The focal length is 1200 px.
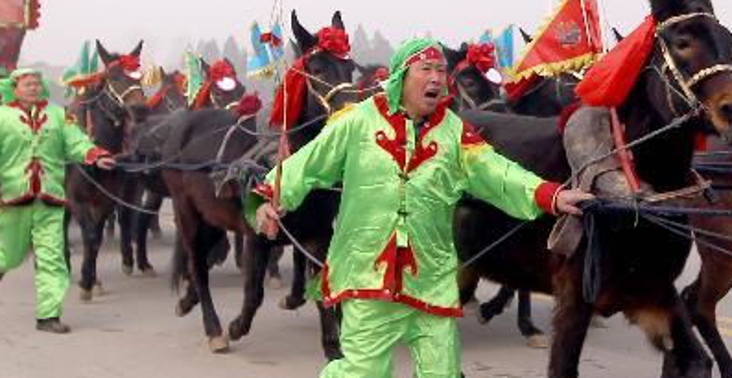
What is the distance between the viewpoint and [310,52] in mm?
7481

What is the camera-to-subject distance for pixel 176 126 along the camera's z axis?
999cm

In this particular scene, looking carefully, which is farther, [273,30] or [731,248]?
[273,30]

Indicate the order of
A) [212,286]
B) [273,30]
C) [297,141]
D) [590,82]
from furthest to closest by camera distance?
[212,286] > [273,30] > [297,141] > [590,82]

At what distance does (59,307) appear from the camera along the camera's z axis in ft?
30.4

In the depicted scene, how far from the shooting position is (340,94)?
284 inches

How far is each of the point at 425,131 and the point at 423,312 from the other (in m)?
0.79

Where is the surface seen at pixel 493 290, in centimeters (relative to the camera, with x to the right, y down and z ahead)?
(122, 97, 1143)

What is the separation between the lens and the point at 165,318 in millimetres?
9845

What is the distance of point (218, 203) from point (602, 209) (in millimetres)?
4444

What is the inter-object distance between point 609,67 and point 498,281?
1.74m

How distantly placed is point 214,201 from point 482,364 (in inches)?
91.9

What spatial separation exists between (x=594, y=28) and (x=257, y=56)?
2.80 metres

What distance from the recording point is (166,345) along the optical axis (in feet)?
28.6

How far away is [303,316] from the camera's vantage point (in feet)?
32.4

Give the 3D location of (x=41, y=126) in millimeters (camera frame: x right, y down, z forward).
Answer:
(-2526, -492, 9721)

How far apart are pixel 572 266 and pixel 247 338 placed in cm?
414

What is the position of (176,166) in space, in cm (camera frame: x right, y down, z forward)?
(-143, -17, 931)

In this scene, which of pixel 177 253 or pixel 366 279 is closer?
pixel 366 279

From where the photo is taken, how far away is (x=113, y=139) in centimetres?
1189

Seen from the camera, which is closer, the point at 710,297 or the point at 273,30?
the point at 710,297

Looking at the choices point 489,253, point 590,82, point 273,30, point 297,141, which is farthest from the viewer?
point 273,30

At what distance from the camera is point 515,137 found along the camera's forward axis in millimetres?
6193
